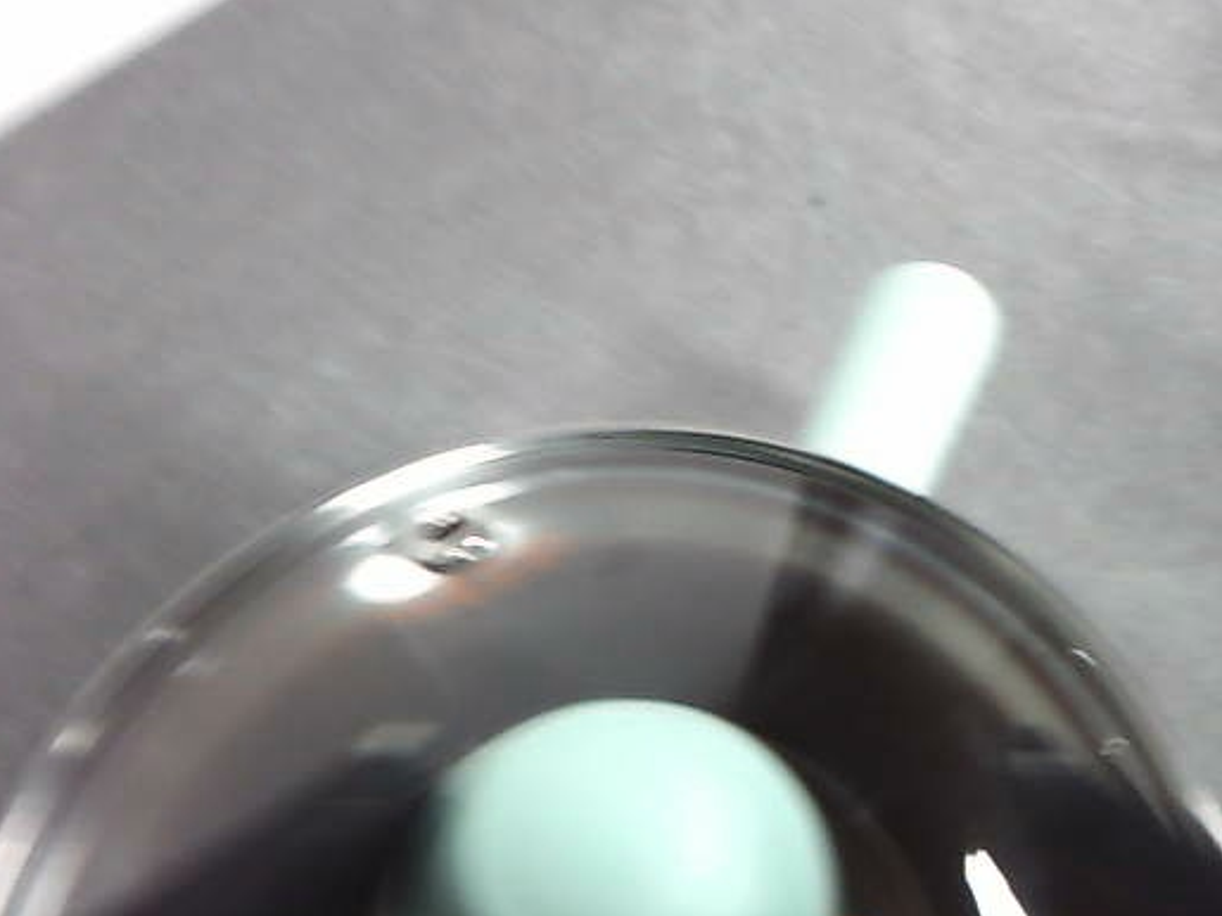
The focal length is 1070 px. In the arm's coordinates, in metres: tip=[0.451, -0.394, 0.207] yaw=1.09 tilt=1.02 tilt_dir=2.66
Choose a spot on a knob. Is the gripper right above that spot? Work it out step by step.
Knob: at (611, 874)
Where the gripper would land: (719, 765)
Offset right in the picture ≈ -0.011 m
Offset up in the picture ≈ -0.016 m
Picture right, in the arm's axes = (cos(yaw), sin(yaw)) = (cos(1.09), sin(1.09)) = (0.462, 0.887)
Picture up, in the arm's axes = (-sin(yaw), cos(yaw)) = (-0.887, 0.462)
Move = offset right × picture right + offset up × picture up = -0.011 × (0.462, 0.887) + (-0.016) × (-0.887, 0.462) = (0.009, -0.017) m
Goal = tip + move = (0.451, -0.394) + (0.009, -0.017) = (0.460, -0.411) m
Length of the move = √(0.009² + (-0.017)²) = 0.019 m
Lined up (within 0.02 m)? 0.019 < 0.02, so yes
